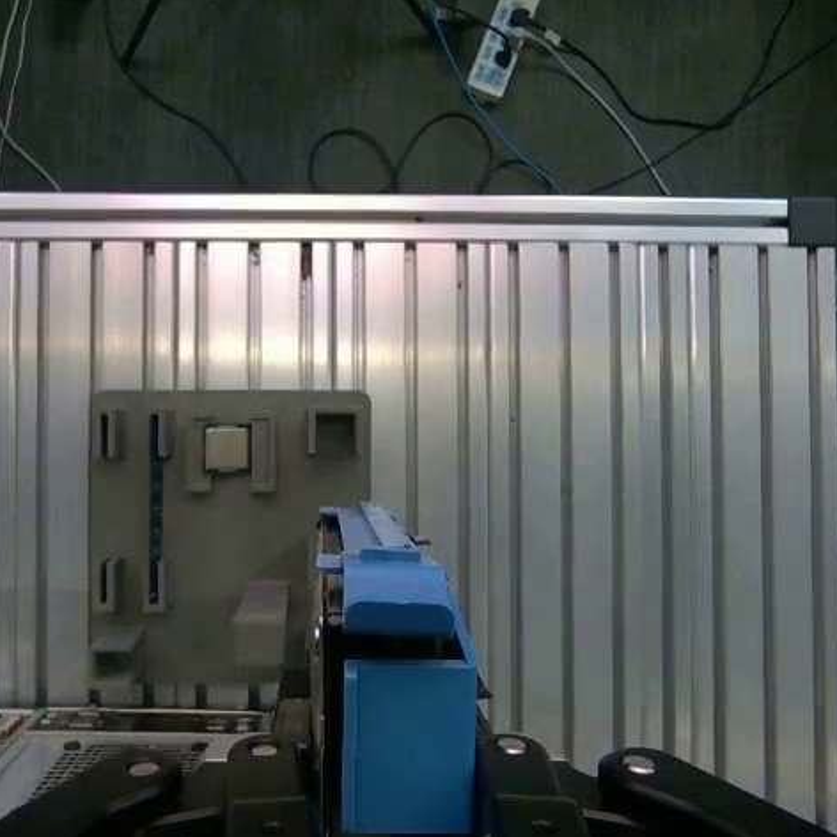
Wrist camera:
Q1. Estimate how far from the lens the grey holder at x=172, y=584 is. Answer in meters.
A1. 0.522

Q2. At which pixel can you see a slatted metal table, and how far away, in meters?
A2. x=619, y=440, 0.544 metres

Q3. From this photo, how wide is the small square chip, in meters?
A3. 0.032

